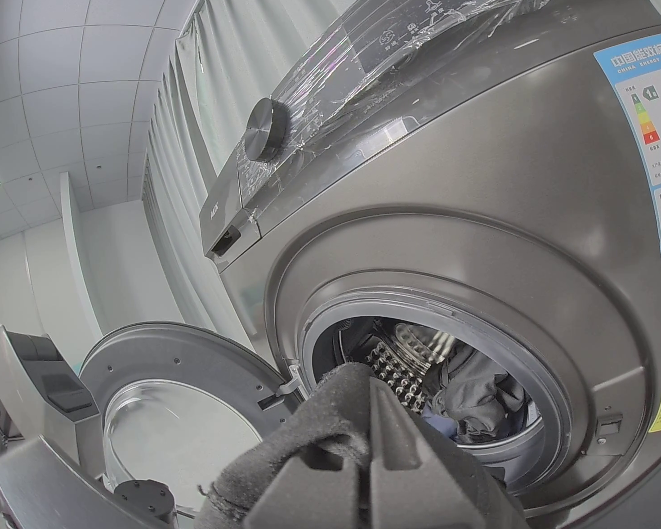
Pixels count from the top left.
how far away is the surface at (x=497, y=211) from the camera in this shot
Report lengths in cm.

around 10.7 cm

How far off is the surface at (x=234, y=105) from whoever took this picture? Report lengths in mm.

around 1055 mm

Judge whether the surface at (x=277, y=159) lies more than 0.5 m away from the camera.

no

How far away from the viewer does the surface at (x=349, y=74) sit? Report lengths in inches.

around 5.0 in

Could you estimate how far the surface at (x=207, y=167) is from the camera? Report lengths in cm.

around 135.6 cm

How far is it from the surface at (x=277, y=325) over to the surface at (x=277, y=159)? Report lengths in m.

around 0.235 m

